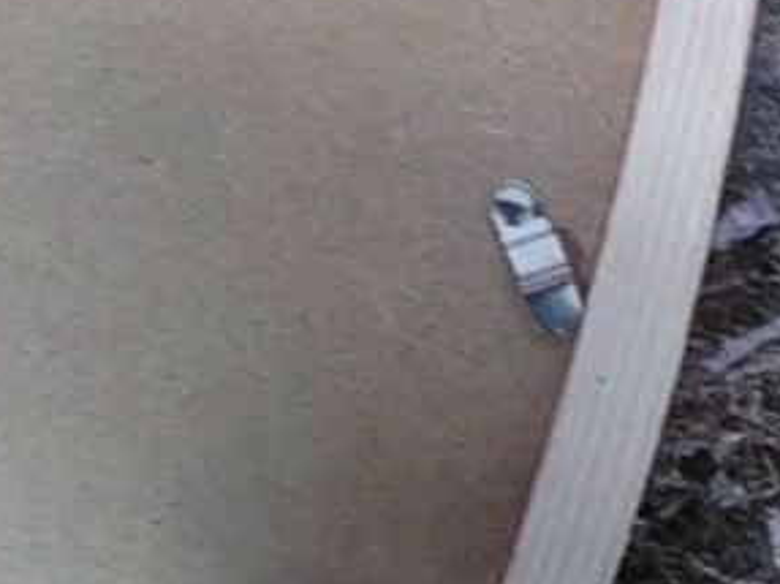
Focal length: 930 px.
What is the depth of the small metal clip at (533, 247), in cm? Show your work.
Real span ≈ 2.5 cm
Edge pixels: (503, 183), (573, 333)
Span in the image = sqrt((573 - 503)^2 + (333 - 183)^2) = 166 px
Depth = focal length * real span / span in the image = 930 * 2.5 / 166 = 14.0 cm
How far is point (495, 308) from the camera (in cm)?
13.5
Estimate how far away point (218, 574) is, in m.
0.143
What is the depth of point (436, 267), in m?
0.139
